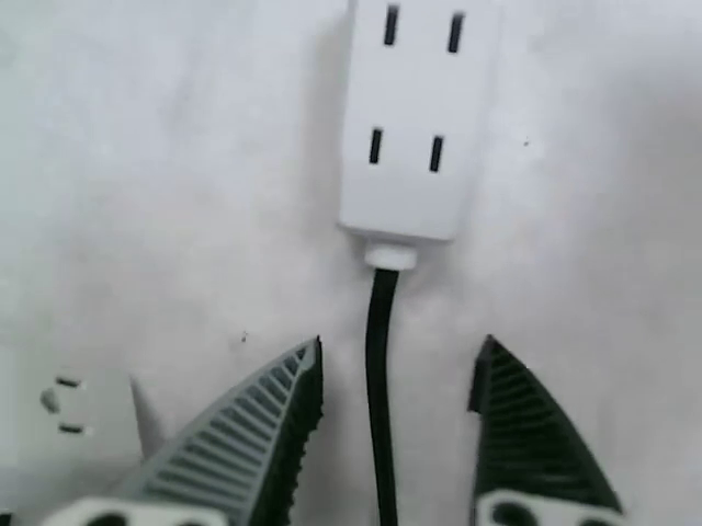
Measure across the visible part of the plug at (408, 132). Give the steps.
Physical size ≈ 2.7 cm
Edge pixels: (344, 127), (480, 138)
Size in pixels = sqrt((480 - 344)^2 + (138 - 127)^2) = 136 px
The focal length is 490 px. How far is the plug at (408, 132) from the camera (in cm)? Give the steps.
Depth = focal length * physical size / size in pixels = 490 * 2.7 / 136 = 9.7 cm
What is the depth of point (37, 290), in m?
0.134
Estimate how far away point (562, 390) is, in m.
0.126
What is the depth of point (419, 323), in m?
0.126
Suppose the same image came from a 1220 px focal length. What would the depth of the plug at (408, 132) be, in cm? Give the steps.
Depth = focal length * physical size / size in pixels = 1220 * 2.7 / 136 = 24.2 cm
